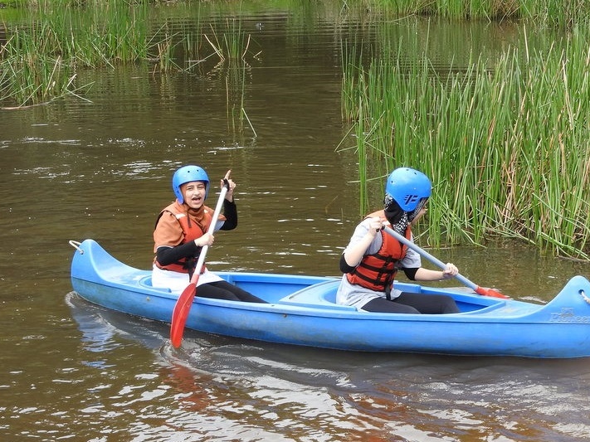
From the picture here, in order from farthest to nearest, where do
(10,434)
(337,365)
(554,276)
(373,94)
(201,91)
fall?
1. (201,91)
2. (373,94)
3. (554,276)
4. (337,365)
5. (10,434)

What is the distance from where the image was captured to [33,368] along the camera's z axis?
35.2 feet

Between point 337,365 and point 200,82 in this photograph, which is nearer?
point 337,365

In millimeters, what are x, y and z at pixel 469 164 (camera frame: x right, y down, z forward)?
(1353, -438, 14212)

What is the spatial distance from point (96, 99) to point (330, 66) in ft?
20.3

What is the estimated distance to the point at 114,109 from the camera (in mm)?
26271

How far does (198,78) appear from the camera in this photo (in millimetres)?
30987

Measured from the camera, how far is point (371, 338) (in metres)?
10.8

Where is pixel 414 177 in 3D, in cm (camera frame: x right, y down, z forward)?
(69, -25, 1055)

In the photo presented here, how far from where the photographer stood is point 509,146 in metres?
14.3

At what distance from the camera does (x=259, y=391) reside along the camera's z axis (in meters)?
10.1

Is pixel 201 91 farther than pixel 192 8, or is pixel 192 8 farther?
pixel 192 8

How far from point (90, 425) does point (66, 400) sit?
644 mm

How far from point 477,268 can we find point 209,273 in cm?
258

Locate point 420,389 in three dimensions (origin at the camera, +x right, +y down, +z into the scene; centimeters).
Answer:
(68, 92, 999)

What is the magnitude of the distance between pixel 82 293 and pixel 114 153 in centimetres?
846

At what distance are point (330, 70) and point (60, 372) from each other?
21293 millimetres

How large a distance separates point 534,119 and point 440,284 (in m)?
1.52

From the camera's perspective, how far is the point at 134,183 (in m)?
18.9

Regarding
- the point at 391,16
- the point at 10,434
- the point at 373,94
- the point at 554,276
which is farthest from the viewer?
the point at 391,16

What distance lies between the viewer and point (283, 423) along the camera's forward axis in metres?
9.28

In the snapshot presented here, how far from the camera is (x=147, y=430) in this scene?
30.1 ft
